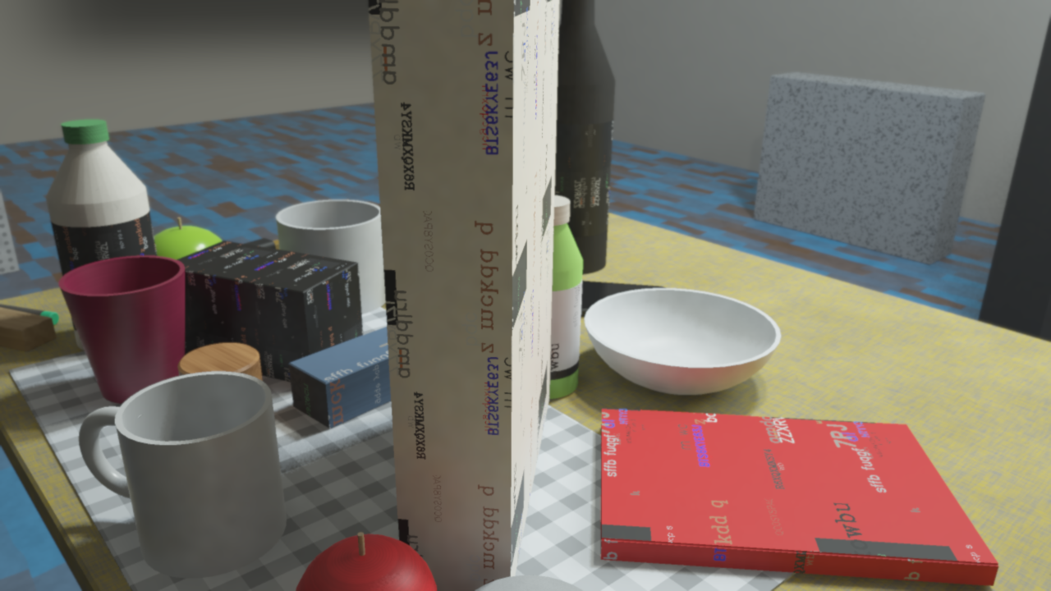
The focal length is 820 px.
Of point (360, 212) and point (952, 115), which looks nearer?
point (360, 212)

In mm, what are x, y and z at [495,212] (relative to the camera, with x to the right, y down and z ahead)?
(-12, -33, 327)

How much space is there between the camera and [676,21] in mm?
4076

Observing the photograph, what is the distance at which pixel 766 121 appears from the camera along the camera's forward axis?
302.9 cm

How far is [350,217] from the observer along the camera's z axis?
2.514 ft

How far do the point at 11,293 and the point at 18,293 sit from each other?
0.84 inches

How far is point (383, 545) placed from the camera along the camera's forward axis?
1.151 ft

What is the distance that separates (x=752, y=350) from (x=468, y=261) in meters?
0.350

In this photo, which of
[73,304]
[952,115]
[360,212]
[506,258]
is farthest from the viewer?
[952,115]

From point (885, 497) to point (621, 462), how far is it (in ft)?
0.482

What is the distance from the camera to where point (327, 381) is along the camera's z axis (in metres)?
0.531

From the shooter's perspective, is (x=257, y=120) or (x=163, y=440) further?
(x=257, y=120)

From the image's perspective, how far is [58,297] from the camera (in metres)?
0.753

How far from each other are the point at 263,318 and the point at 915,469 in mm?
439

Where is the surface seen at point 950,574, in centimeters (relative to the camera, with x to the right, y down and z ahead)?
(21.3, 14.0, 41.1)

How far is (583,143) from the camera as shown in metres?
0.772

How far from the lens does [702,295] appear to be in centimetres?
66.8
